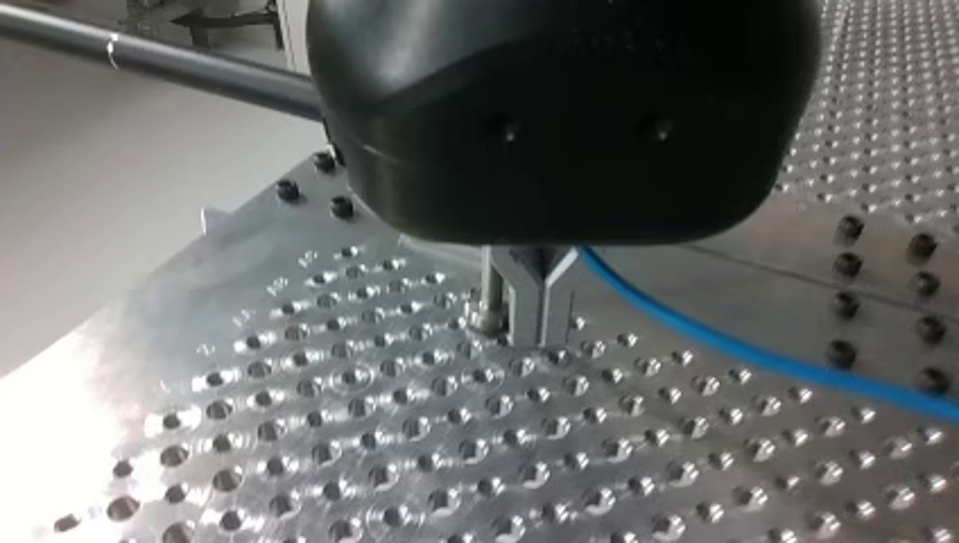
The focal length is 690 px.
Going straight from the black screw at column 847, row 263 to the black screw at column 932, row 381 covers 6.7 centimeters.
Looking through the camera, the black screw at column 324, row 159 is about 33.8 centimeters away.
